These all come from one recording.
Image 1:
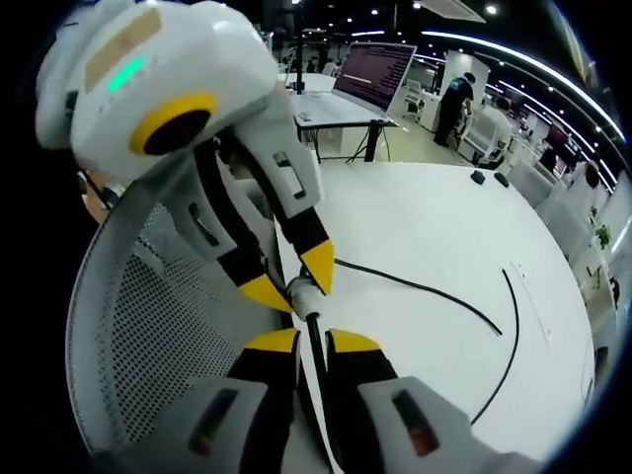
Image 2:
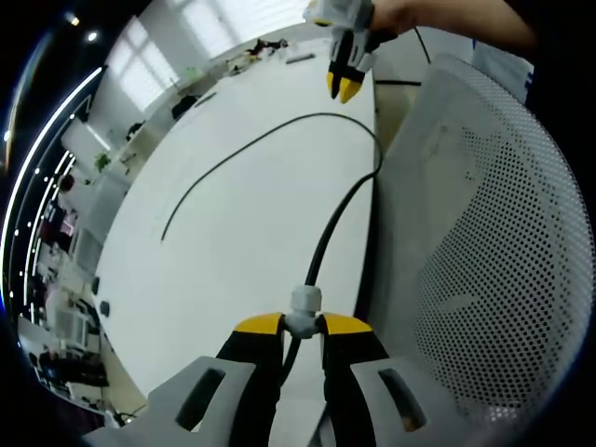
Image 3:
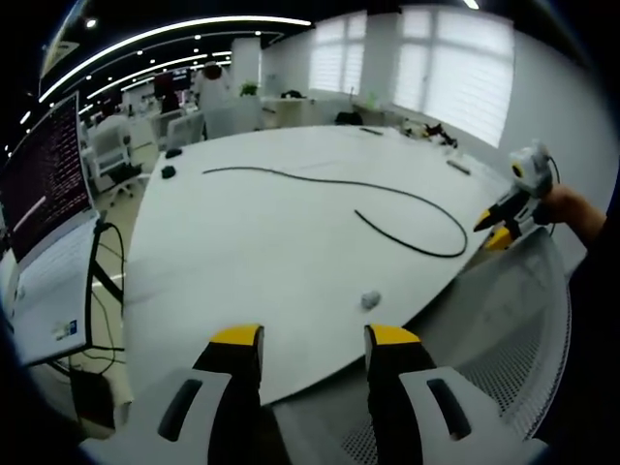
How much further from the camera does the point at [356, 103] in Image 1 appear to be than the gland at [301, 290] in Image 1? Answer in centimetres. About 42.6 centimeters.
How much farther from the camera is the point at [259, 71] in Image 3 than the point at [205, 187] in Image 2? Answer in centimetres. 321.2 centimeters.
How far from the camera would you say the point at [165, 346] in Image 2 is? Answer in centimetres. About 28.3 centimeters.
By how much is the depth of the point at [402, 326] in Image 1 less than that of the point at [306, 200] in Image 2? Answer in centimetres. 5.4 centimeters.
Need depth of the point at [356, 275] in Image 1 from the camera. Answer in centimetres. About 33.7 centimeters.
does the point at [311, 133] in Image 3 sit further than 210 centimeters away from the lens No.
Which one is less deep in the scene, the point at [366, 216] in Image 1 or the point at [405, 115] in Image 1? The point at [366, 216] in Image 1.
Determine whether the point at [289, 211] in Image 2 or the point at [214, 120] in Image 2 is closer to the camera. The point at [289, 211] in Image 2.
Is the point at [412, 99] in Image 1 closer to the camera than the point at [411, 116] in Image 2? No.
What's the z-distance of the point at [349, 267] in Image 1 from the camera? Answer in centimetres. About 34.6 centimeters.
